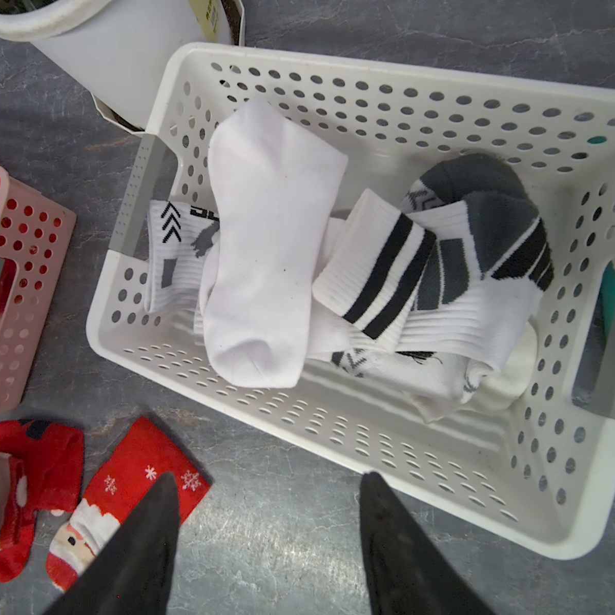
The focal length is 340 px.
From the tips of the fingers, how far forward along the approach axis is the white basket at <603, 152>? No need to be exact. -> approximately 6 in
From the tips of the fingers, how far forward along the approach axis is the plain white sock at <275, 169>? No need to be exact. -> approximately 7 in
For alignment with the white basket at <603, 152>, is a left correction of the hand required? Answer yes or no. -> no
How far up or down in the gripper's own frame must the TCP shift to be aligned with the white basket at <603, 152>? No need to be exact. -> 3 in up
